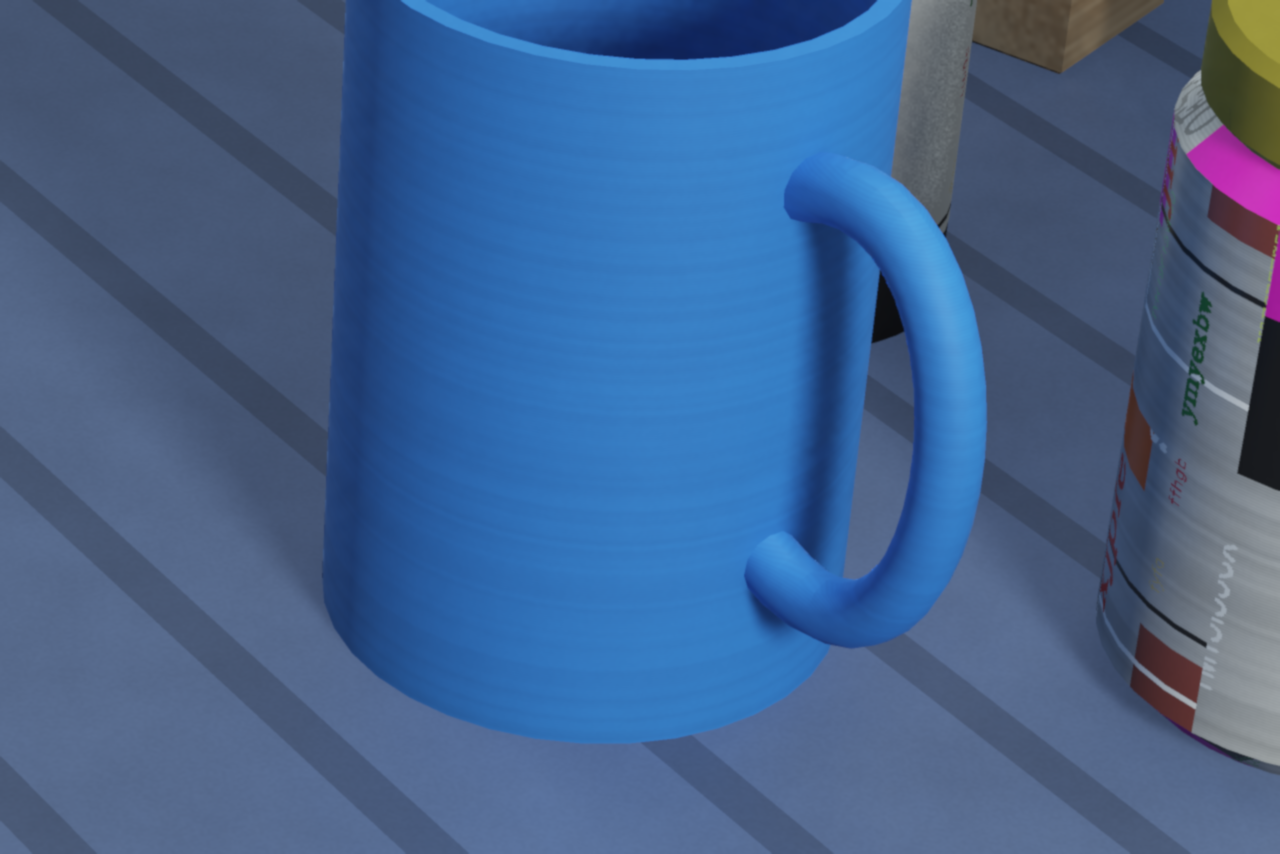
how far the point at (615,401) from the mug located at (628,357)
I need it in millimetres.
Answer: 7 mm
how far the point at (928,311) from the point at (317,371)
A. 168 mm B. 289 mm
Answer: A. 168 mm
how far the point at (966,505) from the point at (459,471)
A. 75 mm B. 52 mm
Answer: A. 75 mm
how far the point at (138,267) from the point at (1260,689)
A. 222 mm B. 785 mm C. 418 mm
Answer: A. 222 mm
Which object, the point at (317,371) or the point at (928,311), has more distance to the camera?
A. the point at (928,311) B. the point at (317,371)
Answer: B. the point at (317,371)
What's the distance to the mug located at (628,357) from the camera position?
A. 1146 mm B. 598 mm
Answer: B. 598 mm
